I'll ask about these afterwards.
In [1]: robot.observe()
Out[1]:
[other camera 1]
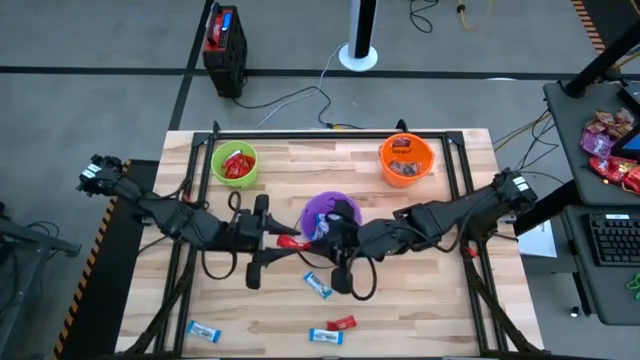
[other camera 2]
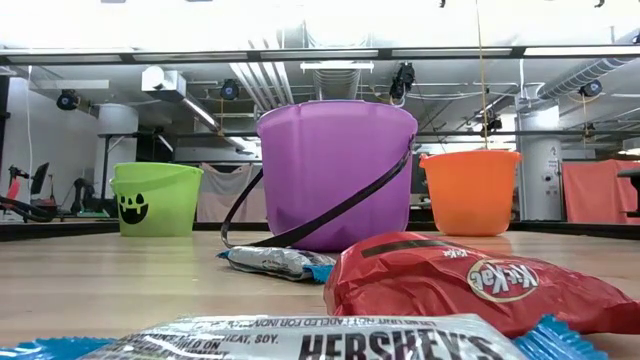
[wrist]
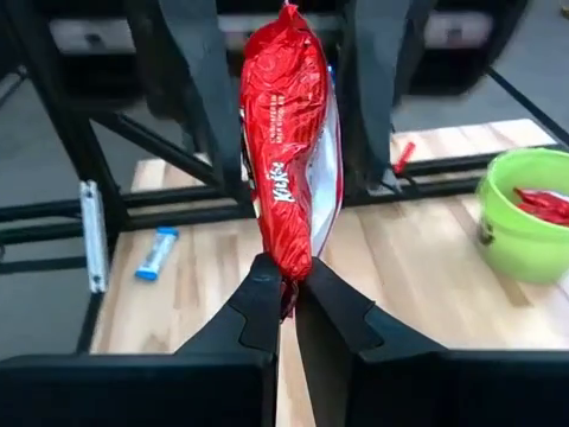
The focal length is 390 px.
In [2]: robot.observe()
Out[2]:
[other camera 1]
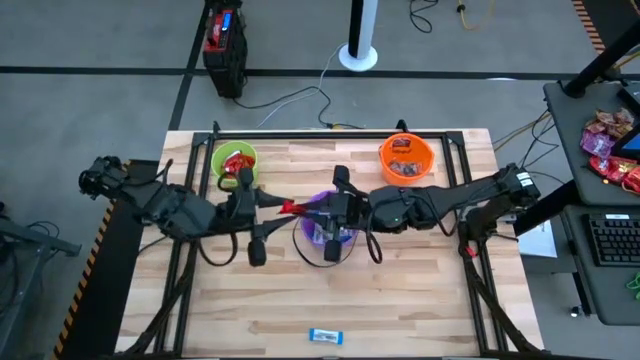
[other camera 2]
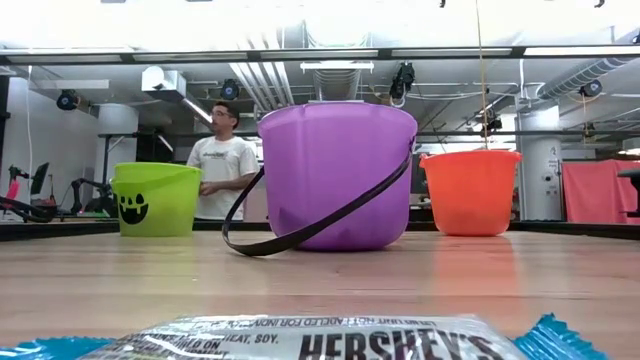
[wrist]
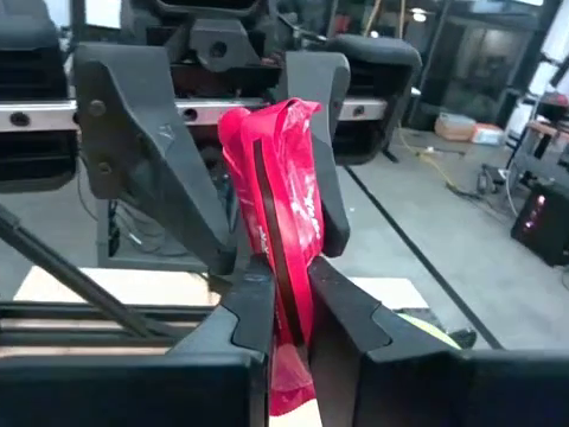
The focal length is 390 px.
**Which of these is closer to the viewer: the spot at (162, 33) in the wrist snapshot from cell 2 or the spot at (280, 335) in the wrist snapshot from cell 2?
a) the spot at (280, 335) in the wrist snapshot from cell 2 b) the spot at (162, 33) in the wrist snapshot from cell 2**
a) the spot at (280, 335) in the wrist snapshot from cell 2

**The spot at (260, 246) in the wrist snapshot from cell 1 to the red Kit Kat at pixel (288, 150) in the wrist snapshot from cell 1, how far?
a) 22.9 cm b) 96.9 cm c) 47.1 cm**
c) 47.1 cm

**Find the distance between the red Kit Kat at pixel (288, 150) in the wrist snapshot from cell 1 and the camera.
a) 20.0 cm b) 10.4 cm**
b) 10.4 cm

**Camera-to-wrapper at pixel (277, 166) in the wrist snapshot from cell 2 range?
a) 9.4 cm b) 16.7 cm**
a) 9.4 cm

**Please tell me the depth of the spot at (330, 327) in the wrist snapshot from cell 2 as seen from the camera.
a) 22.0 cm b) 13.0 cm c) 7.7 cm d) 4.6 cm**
c) 7.7 cm

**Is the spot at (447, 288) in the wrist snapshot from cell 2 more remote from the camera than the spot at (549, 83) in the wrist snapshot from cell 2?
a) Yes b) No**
b) No

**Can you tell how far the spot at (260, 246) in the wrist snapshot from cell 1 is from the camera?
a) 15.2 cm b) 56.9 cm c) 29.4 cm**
b) 56.9 cm

